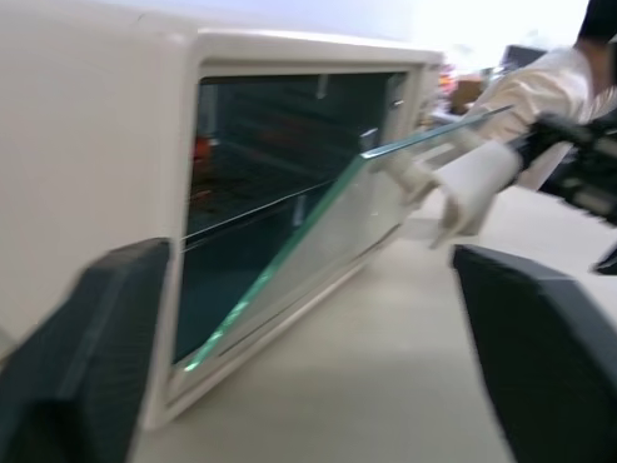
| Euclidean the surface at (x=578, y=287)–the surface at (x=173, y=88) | 122 mm |
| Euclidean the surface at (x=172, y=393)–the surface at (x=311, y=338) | 139 mm |
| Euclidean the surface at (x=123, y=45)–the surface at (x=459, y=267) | 124 mm |
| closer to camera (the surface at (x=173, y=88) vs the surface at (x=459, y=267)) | the surface at (x=459, y=267) |
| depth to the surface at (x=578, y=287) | 79 mm |
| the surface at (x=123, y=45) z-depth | 154 mm |
